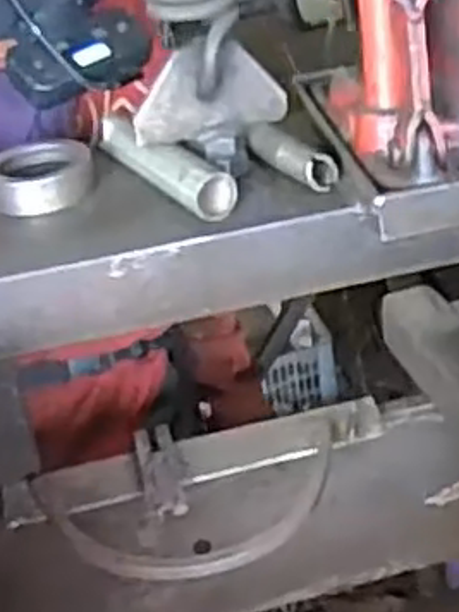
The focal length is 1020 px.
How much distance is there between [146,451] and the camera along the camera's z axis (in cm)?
82.2

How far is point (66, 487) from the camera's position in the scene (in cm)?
81.8

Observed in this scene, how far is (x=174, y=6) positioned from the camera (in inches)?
20.62

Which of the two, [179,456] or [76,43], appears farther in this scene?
[179,456]

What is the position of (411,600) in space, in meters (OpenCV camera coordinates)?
(0.320, 0.508, 1.853)

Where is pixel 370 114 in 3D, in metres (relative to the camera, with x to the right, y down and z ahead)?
(0.077, -0.104, 0.544)

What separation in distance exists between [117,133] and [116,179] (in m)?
0.03

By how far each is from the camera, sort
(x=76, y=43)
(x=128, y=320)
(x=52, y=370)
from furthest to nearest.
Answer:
(x=52, y=370) > (x=76, y=43) > (x=128, y=320)

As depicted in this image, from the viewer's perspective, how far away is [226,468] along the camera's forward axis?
81.3 centimetres

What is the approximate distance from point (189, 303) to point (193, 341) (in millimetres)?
590

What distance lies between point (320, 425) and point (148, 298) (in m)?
0.34

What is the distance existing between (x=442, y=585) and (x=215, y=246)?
4.853ft

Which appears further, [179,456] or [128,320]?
[179,456]

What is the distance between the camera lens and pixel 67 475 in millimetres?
822

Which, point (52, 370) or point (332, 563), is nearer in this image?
point (332, 563)

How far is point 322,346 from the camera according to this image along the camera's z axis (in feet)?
7.17

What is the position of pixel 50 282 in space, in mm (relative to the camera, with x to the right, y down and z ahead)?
(-89, -12, 519)

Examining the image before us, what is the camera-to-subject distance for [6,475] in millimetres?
817

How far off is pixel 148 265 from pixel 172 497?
0.32 metres

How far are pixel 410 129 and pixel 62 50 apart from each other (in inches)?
12.50

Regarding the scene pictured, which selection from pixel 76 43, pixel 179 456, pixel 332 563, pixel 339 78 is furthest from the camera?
pixel 332 563

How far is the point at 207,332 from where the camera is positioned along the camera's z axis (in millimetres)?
1126

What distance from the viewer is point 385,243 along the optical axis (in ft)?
1.76
